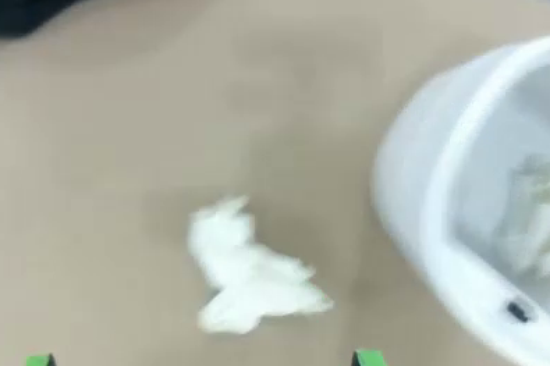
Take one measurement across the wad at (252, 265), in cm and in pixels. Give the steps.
Physical size: about 7.7 cm
Opposite edges: (234, 198), (266, 317)
Size in the image = sqrt((266 - 234)^2 + (317 - 198)^2) = 123 px
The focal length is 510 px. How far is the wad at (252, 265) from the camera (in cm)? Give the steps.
Depth = focal length * physical size / size in the image = 510 * 7.7 / 123 = 31.9 cm
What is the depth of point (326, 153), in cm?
30.9
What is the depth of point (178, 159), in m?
0.319
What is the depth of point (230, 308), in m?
0.317
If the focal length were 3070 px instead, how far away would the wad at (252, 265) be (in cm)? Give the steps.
Depth = focal length * physical size / size in the image = 3070 * 7.7 / 123 = 192.2 cm
